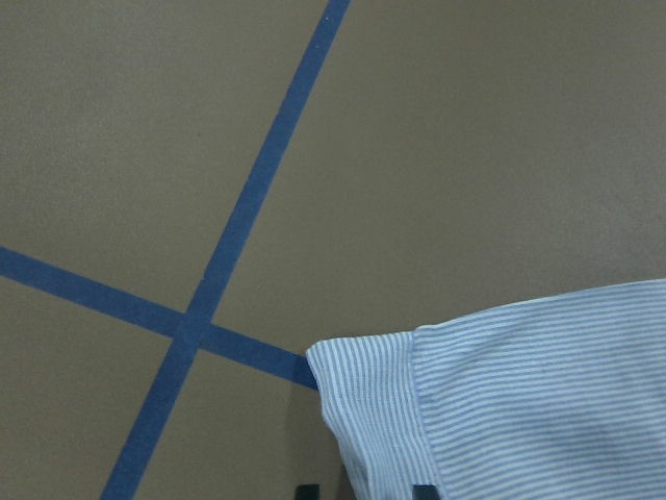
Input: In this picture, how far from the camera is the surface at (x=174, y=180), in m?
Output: 0.198 m.
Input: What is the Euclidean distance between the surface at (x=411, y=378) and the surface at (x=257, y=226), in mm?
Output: 85 mm.
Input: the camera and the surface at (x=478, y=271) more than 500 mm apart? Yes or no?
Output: No.
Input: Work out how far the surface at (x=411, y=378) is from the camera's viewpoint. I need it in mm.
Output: 178 mm.
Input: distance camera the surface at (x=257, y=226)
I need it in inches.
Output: 7.8 in.
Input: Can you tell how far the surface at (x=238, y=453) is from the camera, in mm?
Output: 167 mm.
